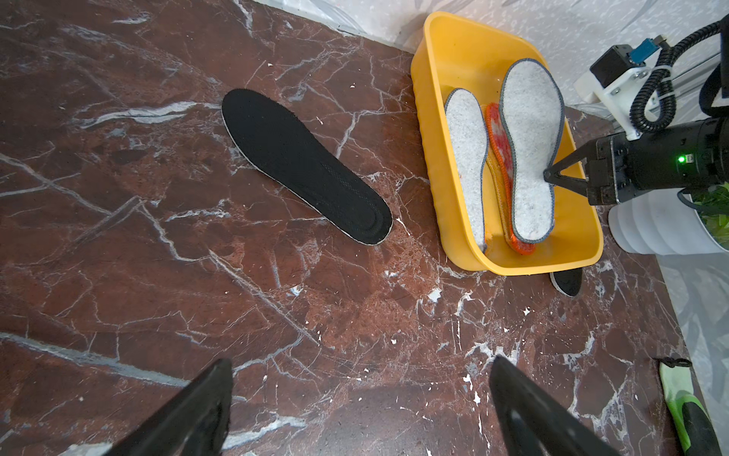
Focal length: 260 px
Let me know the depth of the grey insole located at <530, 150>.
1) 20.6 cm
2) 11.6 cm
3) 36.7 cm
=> 3
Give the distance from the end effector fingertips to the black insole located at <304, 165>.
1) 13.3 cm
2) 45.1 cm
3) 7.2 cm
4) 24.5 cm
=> 4
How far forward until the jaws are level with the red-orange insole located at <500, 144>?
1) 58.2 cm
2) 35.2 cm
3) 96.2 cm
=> 2
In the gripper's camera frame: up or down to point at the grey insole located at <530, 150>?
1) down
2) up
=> 2
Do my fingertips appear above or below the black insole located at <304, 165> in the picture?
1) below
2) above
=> 1
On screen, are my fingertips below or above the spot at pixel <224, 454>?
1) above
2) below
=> 1
